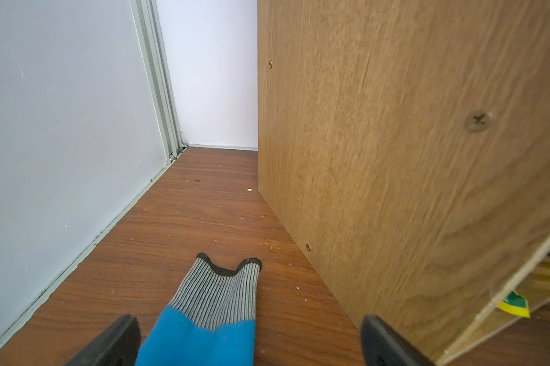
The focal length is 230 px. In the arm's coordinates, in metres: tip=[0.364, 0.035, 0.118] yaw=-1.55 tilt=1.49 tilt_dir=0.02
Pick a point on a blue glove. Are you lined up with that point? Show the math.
Blue glove: at (201, 339)
Where the gripper would land, going straight down: below the picture
Error right in the picture ≈ -0.033 m
Error up in the picture ≈ 0.034 m
Picture right, in the arm's axes = (cos(yaw), sin(yaw)) = (cos(-1.55), sin(-1.55)) = (0.021, -1.000)
Picture up, in the arm's axes = (-sin(yaw), cos(yaw)) = (1.000, 0.021)
Move = error right * picture right + error up * picture up = -0.033 * (0.021, -1.000) + 0.034 * (1.000, 0.021) = (0.033, 0.034) m
Target = tip + move = (0.364, 0.035) + (0.033, 0.034) = (0.397, 0.069) m
Length of the move = sqrt(0.033^2 + 0.034^2) = 0.047 m
Lined up (within 0.02 m)? 0.047 >= 0.02, so no
